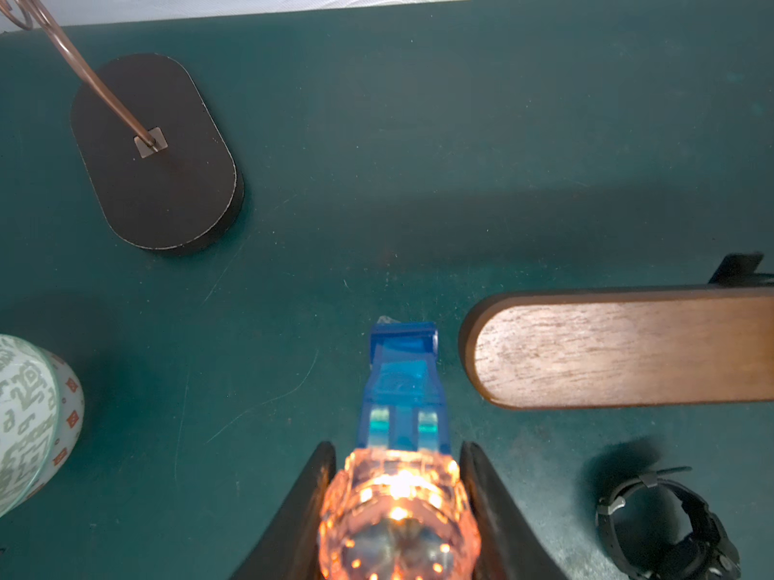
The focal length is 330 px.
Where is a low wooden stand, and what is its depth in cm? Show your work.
Location: (635, 347)
Edges: (639, 289), (643, 405)
Apparent size = sqrt((643 - 639)**2 + (405 - 289)**2) = 116 px
Physical size ~ 4.4 cm
Depth = focal length * physical size / apparent size = 330 * 4.4 / 116 = 12.5 cm
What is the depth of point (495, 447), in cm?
25.8
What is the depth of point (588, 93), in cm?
34.5
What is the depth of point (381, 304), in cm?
28.8
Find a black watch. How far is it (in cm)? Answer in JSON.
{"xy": [703, 557], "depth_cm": 20.8}
